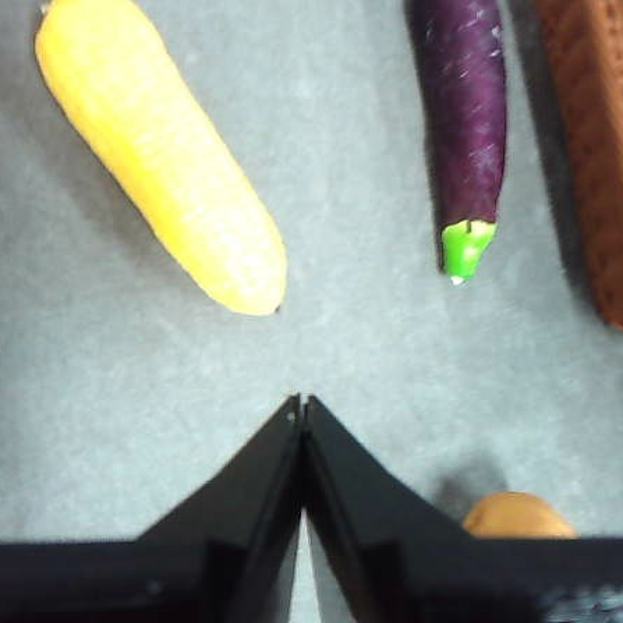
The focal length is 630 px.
- If the yellow corn at column 159, row 149 were in the middle of the frame, which direction, left or right, would the camera turn to put the purple eggplant at column 459, row 94 there instead?
- Right.
- To set a cup at the far right of the pair in the image, next to which object should it go, the purple eggplant at column 459, row 94 or the yellow corn at column 159, row 149?
- The purple eggplant.
